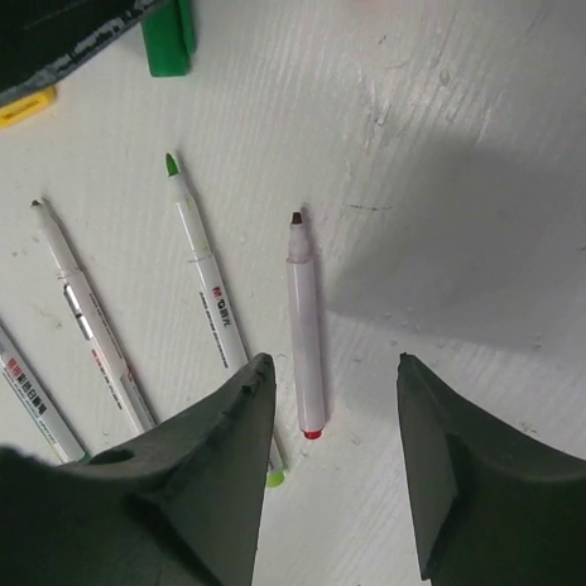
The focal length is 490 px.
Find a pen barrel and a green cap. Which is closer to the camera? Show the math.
Pen barrel: at (304, 321), depth ≈ 17.4 cm
Green cap: at (169, 37), depth ≈ 14.4 cm
Comparison: 14.4 < 17.4
Closer: green cap
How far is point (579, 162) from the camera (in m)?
0.13
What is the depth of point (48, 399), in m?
0.24
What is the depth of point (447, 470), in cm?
8.1
